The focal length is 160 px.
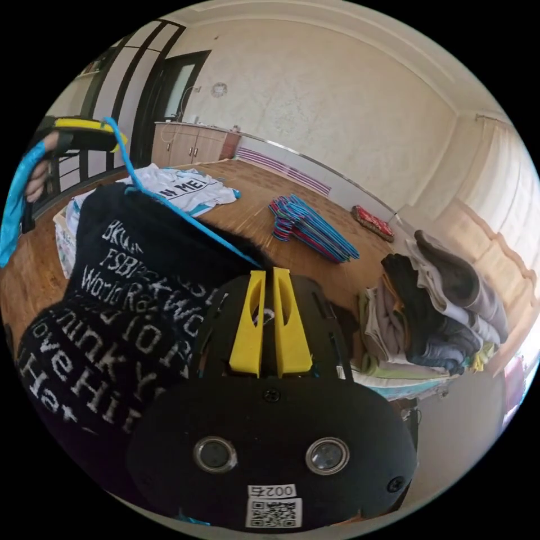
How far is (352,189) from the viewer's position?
1.88 meters

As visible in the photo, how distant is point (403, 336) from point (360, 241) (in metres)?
1.07

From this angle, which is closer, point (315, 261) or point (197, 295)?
point (197, 295)

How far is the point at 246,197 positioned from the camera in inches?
33.50

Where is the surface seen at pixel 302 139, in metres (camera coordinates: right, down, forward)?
(0.407, -1.738, 1.611)

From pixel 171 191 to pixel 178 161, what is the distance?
1.73m

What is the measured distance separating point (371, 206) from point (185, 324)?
258.9 centimetres

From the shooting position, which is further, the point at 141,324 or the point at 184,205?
the point at 184,205

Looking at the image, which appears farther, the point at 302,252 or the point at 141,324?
the point at 302,252

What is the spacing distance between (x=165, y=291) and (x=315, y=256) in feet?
1.88

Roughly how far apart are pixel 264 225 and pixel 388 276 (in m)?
0.52

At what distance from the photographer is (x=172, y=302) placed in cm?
26.2

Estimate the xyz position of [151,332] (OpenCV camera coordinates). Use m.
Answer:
(-0.167, 0.082, 0.170)

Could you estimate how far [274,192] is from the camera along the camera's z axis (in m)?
1.17

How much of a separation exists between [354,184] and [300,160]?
2.694 ft

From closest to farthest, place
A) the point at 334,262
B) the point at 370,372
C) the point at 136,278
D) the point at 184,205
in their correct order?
the point at 136,278
the point at 370,372
the point at 184,205
the point at 334,262

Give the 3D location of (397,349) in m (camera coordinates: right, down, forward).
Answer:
(0.317, 0.192, 0.291)

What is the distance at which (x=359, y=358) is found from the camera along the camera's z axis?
0.37 m

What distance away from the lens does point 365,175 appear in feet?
5.62

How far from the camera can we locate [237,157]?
185.4 centimetres

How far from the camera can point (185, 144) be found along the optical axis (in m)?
1.45

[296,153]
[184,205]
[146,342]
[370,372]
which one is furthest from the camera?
[296,153]

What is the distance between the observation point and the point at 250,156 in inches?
72.15
